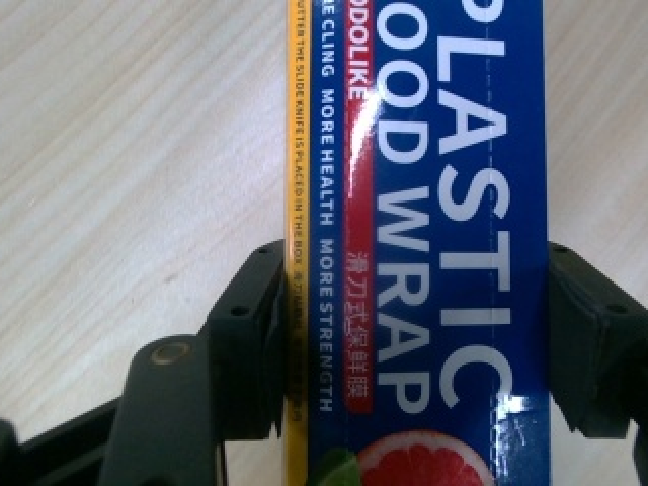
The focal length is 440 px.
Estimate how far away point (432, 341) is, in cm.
8.3
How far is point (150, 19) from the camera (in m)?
0.138
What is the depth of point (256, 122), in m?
0.143
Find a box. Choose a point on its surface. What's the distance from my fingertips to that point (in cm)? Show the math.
Where the fingertips would meet: at (404, 272), depth ≈ 11.4 cm
Box: at (418, 248), depth ≈ 8.4 cm
Ahead = object depth - fingertip depth = 8.4 - 11.4 = -3.0 cm
Right of the fingertips ≈ 0.0 cm
Down from the fingertips ≈ -0.7 cm
Total distance = √(ahead² + right² + down²) = √((-3.0)² + 0.0² + (-0.7)²) = 3.1 cm
